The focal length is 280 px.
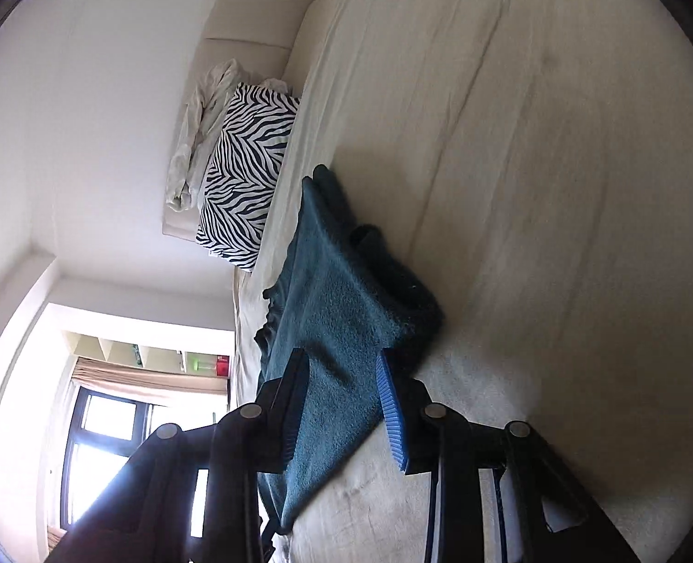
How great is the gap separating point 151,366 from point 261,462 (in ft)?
10.18

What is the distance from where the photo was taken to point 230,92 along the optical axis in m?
0.76

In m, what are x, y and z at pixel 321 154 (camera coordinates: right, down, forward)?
(-0.033, -0.171, 0.355)

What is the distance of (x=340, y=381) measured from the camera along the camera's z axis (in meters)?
0.19

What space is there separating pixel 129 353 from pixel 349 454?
3.13m

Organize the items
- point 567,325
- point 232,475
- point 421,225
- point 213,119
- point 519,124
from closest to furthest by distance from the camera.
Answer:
1. point 232,475
2. point 567,325
3. point 519,124
4. point 421,225
5. point 213,119

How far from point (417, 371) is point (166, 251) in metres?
2.48

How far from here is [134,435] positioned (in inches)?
75.12

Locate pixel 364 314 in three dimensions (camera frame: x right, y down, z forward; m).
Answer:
(0.011, 0.020, 0.169)

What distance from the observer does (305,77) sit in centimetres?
65.6

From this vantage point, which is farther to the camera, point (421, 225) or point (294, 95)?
point (294, 95)

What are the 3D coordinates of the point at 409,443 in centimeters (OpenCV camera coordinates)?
(1.8, 4.6, 7.1)

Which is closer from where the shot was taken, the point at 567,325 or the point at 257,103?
the point at 567,325

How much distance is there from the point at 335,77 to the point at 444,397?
0.42 m

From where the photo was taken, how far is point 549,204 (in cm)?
8.4

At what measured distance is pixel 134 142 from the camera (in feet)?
4.77

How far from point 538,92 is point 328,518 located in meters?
0.34

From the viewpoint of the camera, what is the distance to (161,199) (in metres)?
1.78

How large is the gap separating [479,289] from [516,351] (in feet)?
0.11

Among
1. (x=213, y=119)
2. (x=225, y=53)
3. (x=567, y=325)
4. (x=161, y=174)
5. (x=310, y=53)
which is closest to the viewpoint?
(x=567, y=325)

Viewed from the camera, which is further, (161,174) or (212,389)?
(212,389)

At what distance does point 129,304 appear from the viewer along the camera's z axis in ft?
6.47

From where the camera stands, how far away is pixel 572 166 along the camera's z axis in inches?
2.87
